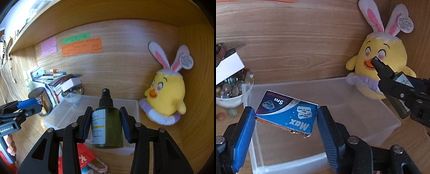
Q1. the depth at the point at 271,167 in cm? Just the number.
A1. 15.1

Q2. Which of the point at 218,133 and the razor-blade box at 286,115 is the camera farther from?
A2. point at 218,133

Q3. Checking: how far is the point at 225,155 from my camera right now in cm? Just the number.
A3. 6.1

Q4. From the camera, how far is the point at 229,45 in cm? Just the number.
A4. 28.3

